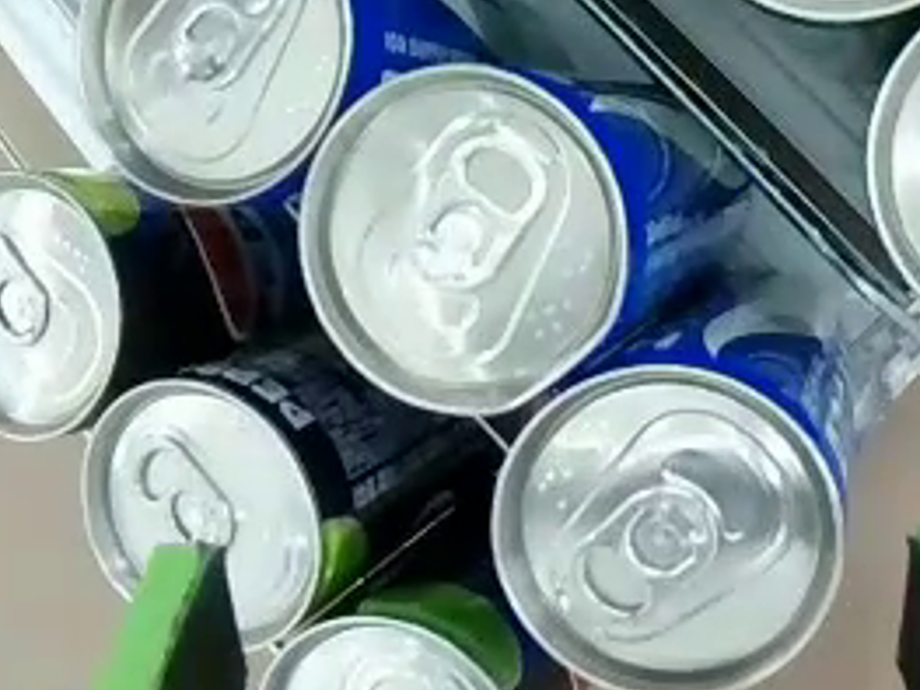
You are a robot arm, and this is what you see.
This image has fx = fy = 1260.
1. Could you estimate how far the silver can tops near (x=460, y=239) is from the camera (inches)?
7.3
